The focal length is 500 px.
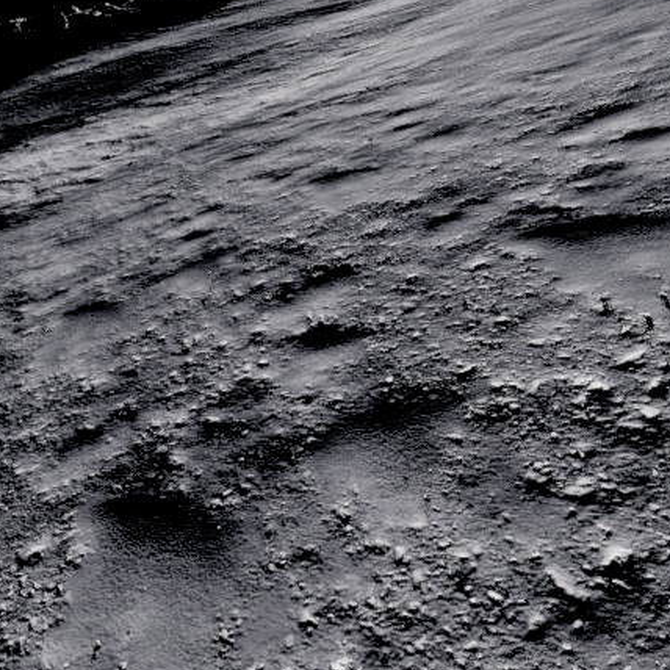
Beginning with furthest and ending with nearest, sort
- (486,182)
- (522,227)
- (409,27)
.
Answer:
1. (409,27)
2. (486,182)
3. (522,227)

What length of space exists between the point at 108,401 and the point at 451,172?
4.76m

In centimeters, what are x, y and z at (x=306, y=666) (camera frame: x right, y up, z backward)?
(-14, -152, -233)

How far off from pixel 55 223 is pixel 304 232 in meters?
8.58

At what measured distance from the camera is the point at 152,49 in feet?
142

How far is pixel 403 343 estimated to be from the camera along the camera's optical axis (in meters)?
3.94

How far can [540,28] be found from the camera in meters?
12.0

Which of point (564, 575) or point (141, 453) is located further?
point (141, 453)

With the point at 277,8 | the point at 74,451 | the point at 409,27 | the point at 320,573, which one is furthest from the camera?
the point at 277,8

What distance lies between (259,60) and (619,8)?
2203cm

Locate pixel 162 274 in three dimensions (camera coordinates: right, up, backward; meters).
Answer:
(-2.39, 0.83, -6.67)

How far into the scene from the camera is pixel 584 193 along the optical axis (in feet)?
16.2

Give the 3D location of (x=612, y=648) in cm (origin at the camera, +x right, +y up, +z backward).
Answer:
(107, -122, -208)

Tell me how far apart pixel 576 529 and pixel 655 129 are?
16.0 feet

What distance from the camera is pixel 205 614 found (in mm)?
2657

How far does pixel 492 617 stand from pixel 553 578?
33 cm

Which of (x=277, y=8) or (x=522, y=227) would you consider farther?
(x=277, y=8)

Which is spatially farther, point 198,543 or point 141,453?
point 141,453

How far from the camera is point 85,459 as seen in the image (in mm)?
3991

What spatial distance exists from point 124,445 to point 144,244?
483cm

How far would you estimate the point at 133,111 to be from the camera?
25769 millimetres

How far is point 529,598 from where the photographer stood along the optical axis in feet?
7.56

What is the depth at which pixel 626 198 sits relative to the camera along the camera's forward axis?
4.64m
